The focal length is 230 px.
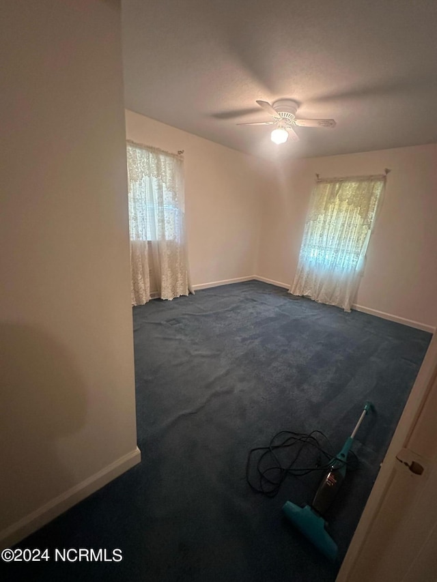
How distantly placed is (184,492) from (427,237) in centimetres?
381

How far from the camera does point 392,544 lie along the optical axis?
1.52ft

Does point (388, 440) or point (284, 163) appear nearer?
point (388, 440)

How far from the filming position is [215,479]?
121 centimetres

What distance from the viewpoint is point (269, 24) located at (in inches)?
50.8

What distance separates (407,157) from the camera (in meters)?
3.00

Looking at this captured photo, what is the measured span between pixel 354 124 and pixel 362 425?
9.25 ft

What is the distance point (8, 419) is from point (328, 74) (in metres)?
2.62

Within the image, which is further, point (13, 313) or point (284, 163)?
point (284, 163)

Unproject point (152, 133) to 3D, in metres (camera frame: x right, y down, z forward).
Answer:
(-0.82, -1.96, 2.89)

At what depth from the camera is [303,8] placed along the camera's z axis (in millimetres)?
1180

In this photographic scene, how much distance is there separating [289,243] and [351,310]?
159 cm

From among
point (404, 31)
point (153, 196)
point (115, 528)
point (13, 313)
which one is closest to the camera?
point (13, 313)

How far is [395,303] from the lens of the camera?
337cm

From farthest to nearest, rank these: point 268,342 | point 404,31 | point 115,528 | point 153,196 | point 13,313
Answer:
point 153,196 > point 268,342 > point 404,31 > point 115,528 > point 13,313

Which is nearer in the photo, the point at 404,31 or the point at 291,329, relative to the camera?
the point at 404,31

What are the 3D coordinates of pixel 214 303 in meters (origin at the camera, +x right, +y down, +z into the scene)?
(-0.06, 0.19, 3.56)

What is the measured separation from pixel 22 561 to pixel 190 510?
0.64m

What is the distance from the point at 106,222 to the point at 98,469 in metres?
1.15

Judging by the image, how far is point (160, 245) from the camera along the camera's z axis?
128 inches

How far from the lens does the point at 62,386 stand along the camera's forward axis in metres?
0.90

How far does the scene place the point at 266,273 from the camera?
16.1 ft

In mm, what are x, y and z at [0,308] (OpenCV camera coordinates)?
(-659, 54, 705)
